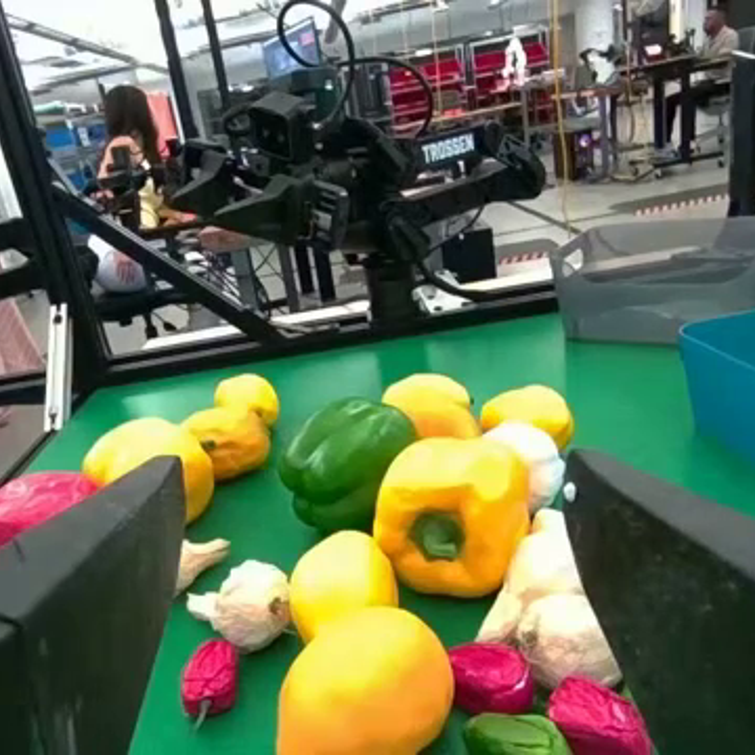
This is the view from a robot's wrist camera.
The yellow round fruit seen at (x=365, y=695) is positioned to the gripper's right.
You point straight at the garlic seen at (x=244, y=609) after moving 3.5cm to the left and 16.0cm down.
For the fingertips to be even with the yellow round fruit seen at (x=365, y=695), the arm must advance 8.6cm.
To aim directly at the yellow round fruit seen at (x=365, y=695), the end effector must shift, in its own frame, down.
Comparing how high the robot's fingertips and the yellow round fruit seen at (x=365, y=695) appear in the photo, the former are higher.
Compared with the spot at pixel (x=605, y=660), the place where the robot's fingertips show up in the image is higher.
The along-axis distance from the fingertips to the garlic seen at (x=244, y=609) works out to 16.5cm.
